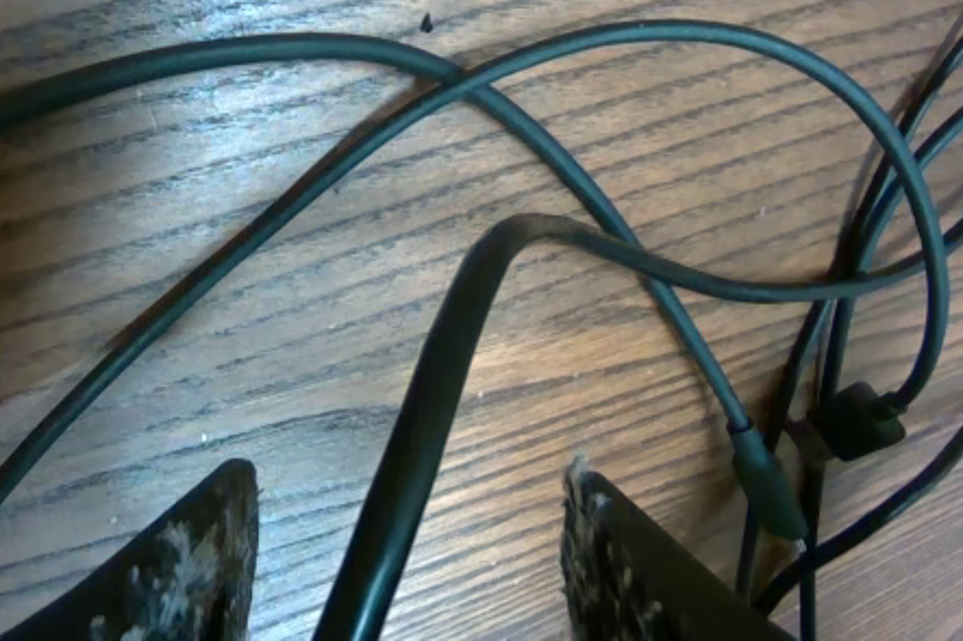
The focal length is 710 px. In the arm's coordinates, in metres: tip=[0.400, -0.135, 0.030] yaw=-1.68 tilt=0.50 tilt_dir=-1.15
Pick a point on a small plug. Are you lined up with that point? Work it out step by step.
Small plug: at (764, 481)
Spot straight below the gripper: (326, 393)
Error right in the picture ≈ 0.109 m
Error up in the picture ≈ -0.038 m
Picture right, in the arm's axes = (cos(yaw), sin(yaw)) = (cos(-1.68), sin(-1.68)) = (-0.109, -0.994)
Picture up, in the arm's axes = (-sin(yaw), cos(yaw)) = (0.994, -0.109)
Move = error right * picture right + error up * picture up = 0.109 * (-0.109, -0.994) + (-0.038) * (0.994, -0.109) = (-0.050, -0.104) m
Goal = tip + move = (0.400, -0.135) + (-0.050, -0.104) = (0.350, -0.239) m
Length of the move = sqrt((-0.050)^2 + (-0.104)^2) = 0.115 m
Lined up (within 0.02 m)? 0.115 >= 0.02, so no
